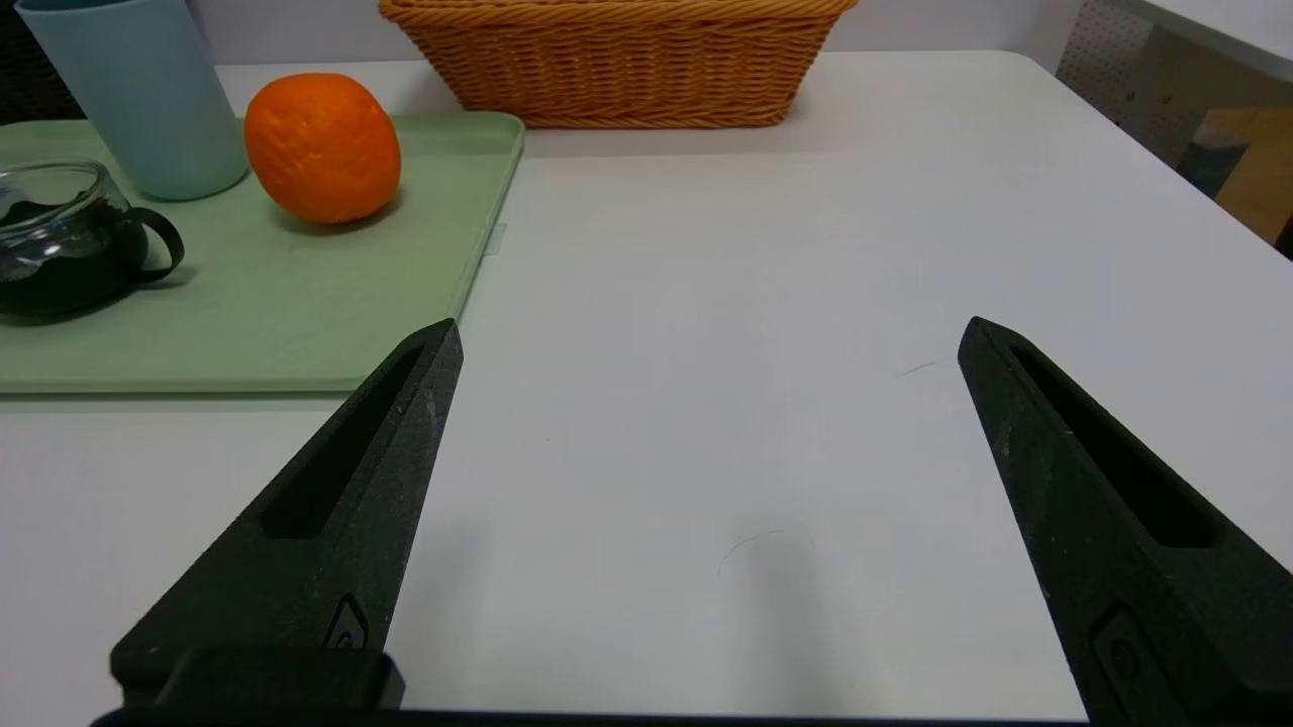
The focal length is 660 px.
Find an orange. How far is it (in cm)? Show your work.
Pixel: (320, 139)
Endpoints: (304, 74), (341, 222)
Span in the image = √((341 - 304)² + (222 - 74)²) = 153 px
True span ≈ 7.3 cm
Depth = focal length · true span / span in the image = 660 · 7.3 / 153 = 31.5 cm
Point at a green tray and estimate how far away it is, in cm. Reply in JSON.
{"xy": [294, 299], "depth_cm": 31.1}
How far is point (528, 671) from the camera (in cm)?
18.1
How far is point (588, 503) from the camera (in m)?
0.223
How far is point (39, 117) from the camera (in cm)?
45.8
